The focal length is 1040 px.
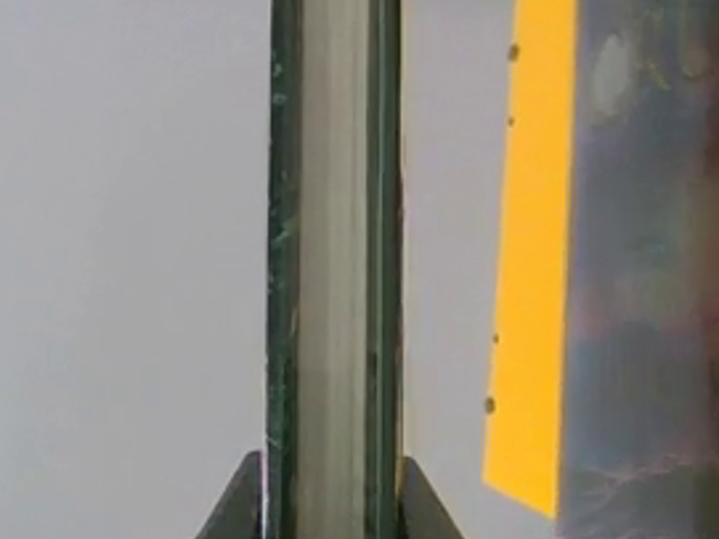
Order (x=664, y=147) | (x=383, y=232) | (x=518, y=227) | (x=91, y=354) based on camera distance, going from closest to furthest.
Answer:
(x=383, y=232) → (x=664, y=147) → (x=518, y=227) → (x=91, y=354)

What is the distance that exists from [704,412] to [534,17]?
1.031 feet

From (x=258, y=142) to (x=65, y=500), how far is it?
14.16 inches

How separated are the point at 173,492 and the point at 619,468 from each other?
0.745 metres

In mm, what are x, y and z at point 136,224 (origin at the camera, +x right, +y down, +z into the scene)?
(-196, -39, 913)

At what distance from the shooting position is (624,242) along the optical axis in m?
0.229

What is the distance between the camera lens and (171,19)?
92.3 centimetres

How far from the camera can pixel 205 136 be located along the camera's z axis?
926 mm

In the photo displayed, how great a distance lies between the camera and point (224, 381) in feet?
3.034

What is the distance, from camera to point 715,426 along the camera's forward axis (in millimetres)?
187

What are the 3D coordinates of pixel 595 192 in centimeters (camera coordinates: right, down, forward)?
(5.5, -1.8, 24.5)

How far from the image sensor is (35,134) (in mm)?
899

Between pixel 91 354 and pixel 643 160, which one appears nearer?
pixel 643 160

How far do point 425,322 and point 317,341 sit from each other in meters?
0.858

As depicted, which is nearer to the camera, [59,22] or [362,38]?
[362,38]

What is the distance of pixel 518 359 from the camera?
1.498ft

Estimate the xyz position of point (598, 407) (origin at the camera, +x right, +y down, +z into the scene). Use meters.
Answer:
(0.054, 0.031, 0.233)

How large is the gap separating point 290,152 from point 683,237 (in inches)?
4.57

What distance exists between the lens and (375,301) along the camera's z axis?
4.37 inches

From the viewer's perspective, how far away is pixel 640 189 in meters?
0.222

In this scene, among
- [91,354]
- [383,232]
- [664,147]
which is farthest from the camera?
[91,354]

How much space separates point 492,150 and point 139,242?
1.102ft
